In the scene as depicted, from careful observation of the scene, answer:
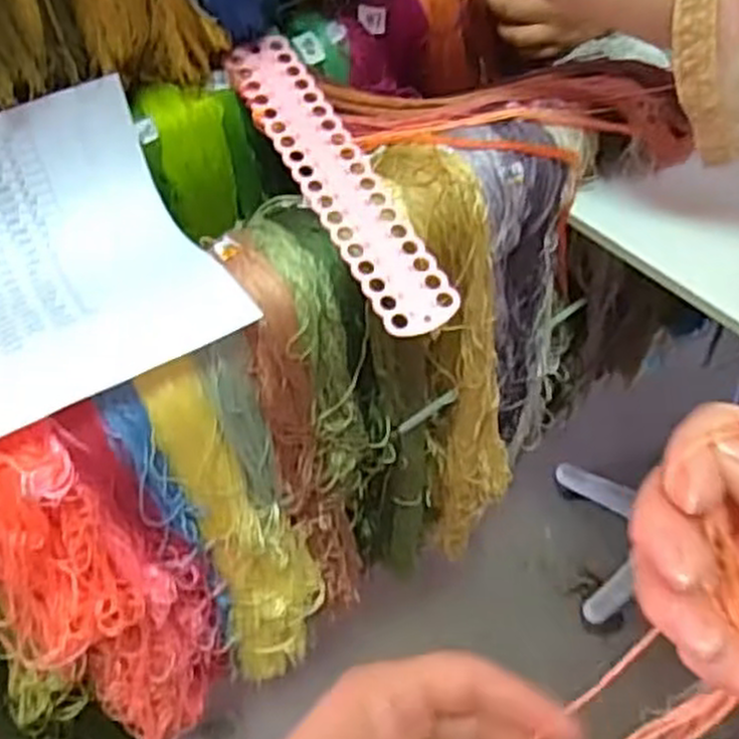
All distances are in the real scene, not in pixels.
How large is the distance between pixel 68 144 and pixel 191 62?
11.8 cm

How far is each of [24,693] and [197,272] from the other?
35.2 centimetres

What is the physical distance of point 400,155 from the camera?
2.074 ft

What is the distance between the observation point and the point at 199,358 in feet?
1.75

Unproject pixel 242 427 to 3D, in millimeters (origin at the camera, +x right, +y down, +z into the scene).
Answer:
(-97, 42, 598)

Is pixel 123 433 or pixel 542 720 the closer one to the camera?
pixel 542 720

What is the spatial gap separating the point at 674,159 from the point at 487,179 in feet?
0.70

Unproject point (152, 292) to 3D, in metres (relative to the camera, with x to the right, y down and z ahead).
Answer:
(-0.157, -0.056, 0.551)

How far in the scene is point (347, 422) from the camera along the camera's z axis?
681 mm

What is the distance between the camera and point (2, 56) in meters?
0.49

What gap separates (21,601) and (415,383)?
36.4 centimetres

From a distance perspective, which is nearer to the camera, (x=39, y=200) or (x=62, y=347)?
(x=62, y=347)

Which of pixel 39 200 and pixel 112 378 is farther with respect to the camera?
pixel 39 200

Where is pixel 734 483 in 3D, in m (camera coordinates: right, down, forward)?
(0.108, 0.032, 0.262)

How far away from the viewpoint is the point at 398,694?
341 mm

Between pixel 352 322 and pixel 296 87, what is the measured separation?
204 millimetres

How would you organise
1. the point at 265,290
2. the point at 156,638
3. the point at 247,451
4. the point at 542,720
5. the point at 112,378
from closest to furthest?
1. the point at 542,720
2. the point at 112,378
3. the point at 265,290
4. the point at 247,451
5. the point at 156,638

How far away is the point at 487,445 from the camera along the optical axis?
839 mm

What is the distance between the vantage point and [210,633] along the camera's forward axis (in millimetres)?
768

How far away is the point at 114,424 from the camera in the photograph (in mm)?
514

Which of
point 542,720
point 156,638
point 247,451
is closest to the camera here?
point 542,720

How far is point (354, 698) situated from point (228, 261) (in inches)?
12.41

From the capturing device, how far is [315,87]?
0.63m
